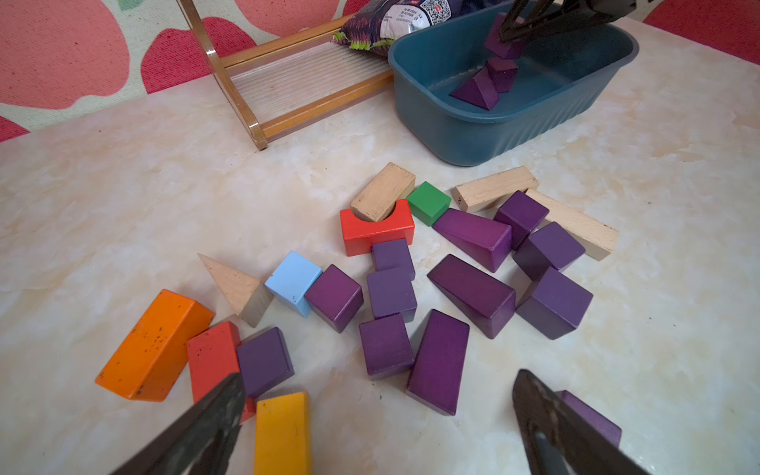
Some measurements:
### If the orange block seen at (141, 371) and the purple brick seen at (481, 295) swapped places, on which side of the purple brick seen at (481, 295) would the orange block seen at (141, 371) then be in the image, left or right?
Right

### Suppose a depth-based mist overlay is applied to the picture. Which of the orange block seen at (141, 371) or the green cube seen at (428, 200) would be hidden less by the mist?
The orange block

### Would 'it's to the right of the orange block seen at (141, 371)' be a correct hint for locating the green cube seen at (428, 200) in this photo?
Yes

### Treating the image as a 2D array with row 0 at the bottom, is the green cube seen at (428, 200) in a higher-numbered row than the orange block seen at (141, 371)?
Yes

### Which is nearer to bumping into the bottom border of the picture: the green cube seen at (428, 200) or the light blue block seen at (294, 276)?
The light blue block

### Is the gripper's horizontal pixel coordinate larger or smaller than the green cube seen at (428, 200)'s, when x is measured from the left edge of the camera image?
Smaller

